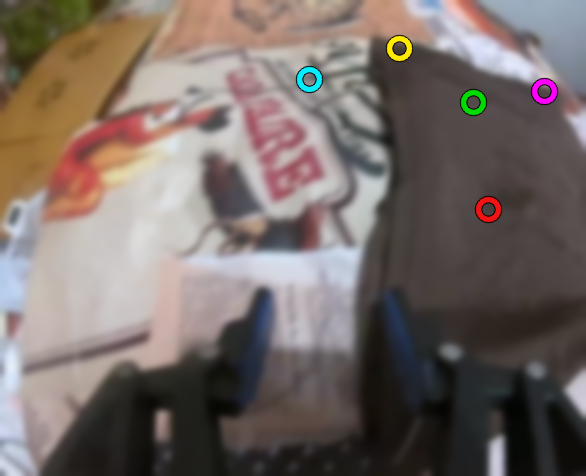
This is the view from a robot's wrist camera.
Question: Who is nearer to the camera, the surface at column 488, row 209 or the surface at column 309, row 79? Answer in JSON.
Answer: {"estimate": "surface at column 488, row 209"}

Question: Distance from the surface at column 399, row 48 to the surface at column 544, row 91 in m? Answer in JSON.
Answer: {"estimate_m": 0.191}

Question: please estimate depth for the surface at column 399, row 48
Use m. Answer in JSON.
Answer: {"estimate_m": 0.242}

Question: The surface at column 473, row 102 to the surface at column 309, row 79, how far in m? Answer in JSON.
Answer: {"estimate_m": 0.172}

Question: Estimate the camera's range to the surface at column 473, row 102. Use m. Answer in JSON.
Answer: {"estimate_m": 0.202}

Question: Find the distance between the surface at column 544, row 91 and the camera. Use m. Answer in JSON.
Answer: {"estimate_m": 0.221}

